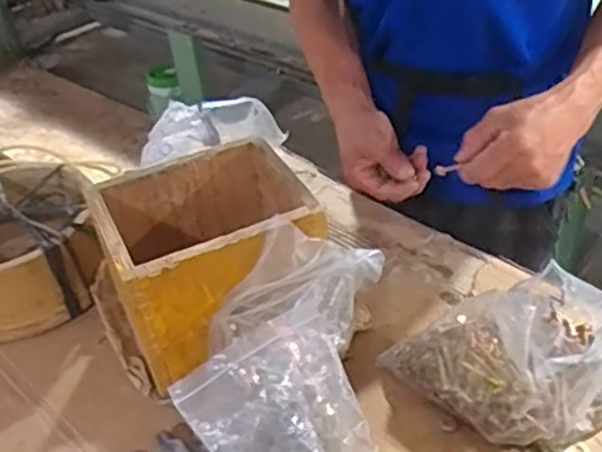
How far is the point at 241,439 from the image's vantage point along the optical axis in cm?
63.1

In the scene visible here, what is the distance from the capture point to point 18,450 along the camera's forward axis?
2.436 feet

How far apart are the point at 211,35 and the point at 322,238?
6.691ft

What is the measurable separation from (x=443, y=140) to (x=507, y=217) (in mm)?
151

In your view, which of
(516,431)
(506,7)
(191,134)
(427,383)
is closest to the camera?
(516,431)

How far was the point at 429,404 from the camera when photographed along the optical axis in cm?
73.1

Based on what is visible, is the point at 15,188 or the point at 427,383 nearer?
the point at 427,383

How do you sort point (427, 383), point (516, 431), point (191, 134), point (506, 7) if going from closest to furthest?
1. point (516, 431)
2. point (427, 383)
3. point (506, 7)
4. point (191, 134)

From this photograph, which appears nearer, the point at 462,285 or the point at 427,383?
the point at 427,383

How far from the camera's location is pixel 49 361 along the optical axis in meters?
0.852

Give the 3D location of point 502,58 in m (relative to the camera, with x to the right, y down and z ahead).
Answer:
(0.245, -0.202, 0.847)

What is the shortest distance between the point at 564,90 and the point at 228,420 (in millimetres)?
469

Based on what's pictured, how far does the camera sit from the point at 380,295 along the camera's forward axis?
87.4cm

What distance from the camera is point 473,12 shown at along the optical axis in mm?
831

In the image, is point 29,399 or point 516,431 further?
point 29,399

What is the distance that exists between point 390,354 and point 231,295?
0.636 feet

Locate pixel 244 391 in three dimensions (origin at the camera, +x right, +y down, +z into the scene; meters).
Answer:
(-0.049, 0.147, 0.636)

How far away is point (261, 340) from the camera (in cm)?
61.9

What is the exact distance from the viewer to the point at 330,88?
2.876 ft

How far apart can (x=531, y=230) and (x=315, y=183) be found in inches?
12.77

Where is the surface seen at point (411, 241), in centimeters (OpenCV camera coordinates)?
(15.0, 2.1, 95.2)

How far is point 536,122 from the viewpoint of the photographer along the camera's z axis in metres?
0.700

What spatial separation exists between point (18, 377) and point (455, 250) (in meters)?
0.547
